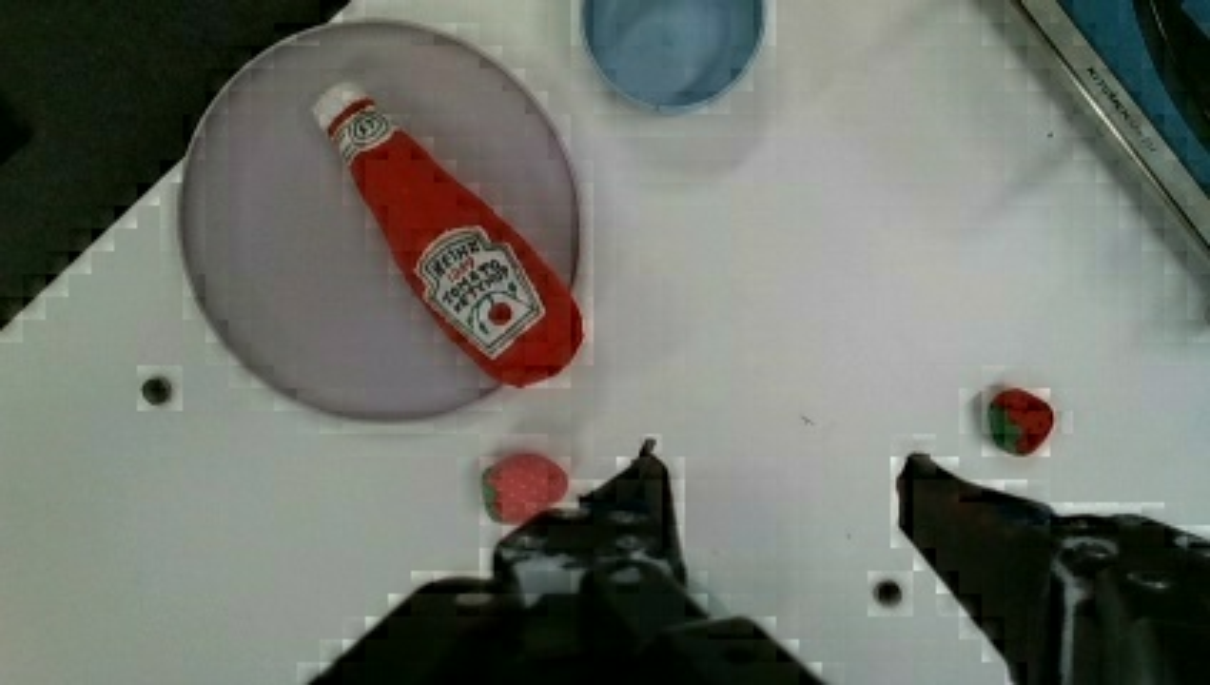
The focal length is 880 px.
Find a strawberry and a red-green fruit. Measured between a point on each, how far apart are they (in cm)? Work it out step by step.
Strawberry: at (523, 486), depth ~ 54.3 cm
Red-green fruit: at (1020, 420), depth ~ 55.9 cm
Difference across the image ~ 31.5 cm
Depth difference = 55.9 - 54.3 = 1.6 cm
Distance = sqrt(difference across the image**2 + depth difference**2) = sqrt(31.5**2 + 1.6**2) = 31.5 cm
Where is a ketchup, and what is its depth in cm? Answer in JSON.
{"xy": [458, 264], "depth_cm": 47.2}
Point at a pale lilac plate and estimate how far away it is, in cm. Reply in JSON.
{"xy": [272, 286], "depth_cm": 53.8}
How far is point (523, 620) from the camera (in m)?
0.11
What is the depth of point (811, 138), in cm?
56.5
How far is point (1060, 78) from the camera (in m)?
0.57
